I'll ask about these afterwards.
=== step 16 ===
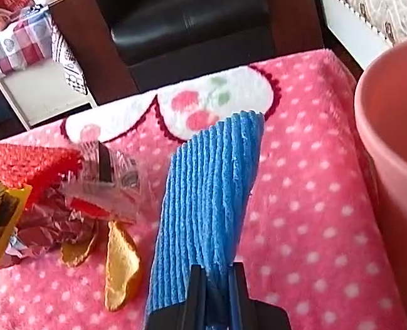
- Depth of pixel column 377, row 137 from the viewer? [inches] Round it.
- The camera is 8 inches from pixel column 377, row 137.
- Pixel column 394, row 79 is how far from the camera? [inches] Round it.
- That's 11 inches.
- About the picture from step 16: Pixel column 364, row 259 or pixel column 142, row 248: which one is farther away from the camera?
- Pixel column 142, row 248 lies farther out.
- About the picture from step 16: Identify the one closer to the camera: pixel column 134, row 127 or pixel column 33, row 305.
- Looks like pixel column 33, row 305.
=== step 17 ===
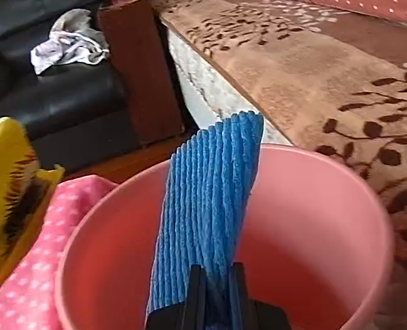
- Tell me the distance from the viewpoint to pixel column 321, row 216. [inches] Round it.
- Roughly 12 inches.
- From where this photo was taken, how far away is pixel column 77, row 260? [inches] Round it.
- Roughly 10 inches from the viewpoint.
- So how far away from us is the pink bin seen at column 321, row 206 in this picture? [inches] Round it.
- Its depth is about 12 inches.
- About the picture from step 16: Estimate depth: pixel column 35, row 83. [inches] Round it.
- I'd say 58 inches.
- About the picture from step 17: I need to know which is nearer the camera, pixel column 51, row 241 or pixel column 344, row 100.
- I'd say pixel column 51, row 241.
